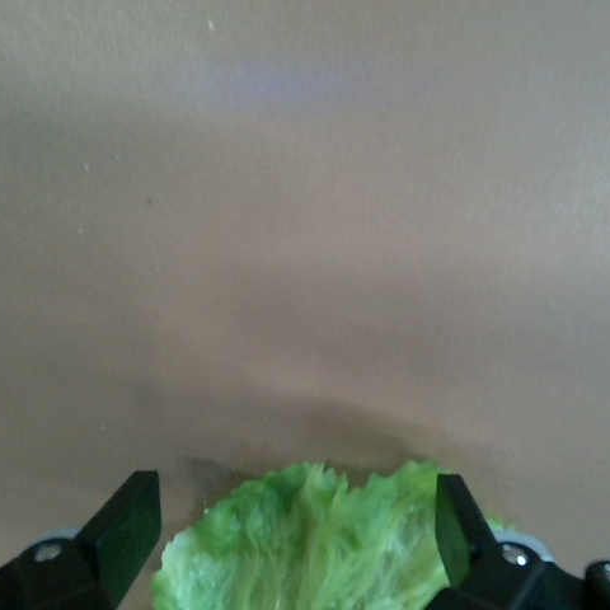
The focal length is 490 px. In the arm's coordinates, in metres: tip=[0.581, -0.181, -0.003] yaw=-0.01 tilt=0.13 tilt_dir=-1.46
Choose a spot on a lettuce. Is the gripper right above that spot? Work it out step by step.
Lettuce: pixel (296, 540)
Going straight down, the gripper lands at: (302, 486)
Gap right in the picture ~ -0.002 m
Gap up in the picture ~ -0.019 m
Picture right, in the arm's axes = (cos(yaw), sin(yaw)) = (cos(-0.01), sin(-0.01)) = (1.000, -0.010)
Picture up, in the arm's axes = (-sin(yaw), cos(yaw)) = (0.010, 1.000)
Move = gap right * picture right + gap up * picture up = -0.002 * (1.000, -0.010) + (-0.019) * (0.010, 1.000) = (-0.002, -0.019) m
Goal = tip + move = (0.581, -0.181) + (-0.002, -0.019) = (0.579, -0.200) m
Distance to move = sqrt((-0.002)**2 + (-0.019)**2) = 0.019 m
Lined up (within 0.02 m)? 0.019 < 0.02, so yes
